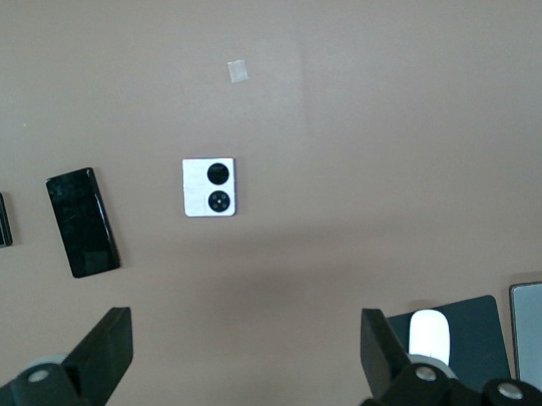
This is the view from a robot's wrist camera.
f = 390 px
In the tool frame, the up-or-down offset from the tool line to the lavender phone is 0.003 metres up.
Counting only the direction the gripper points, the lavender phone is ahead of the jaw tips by 0.405 metres.
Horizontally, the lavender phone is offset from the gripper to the left.
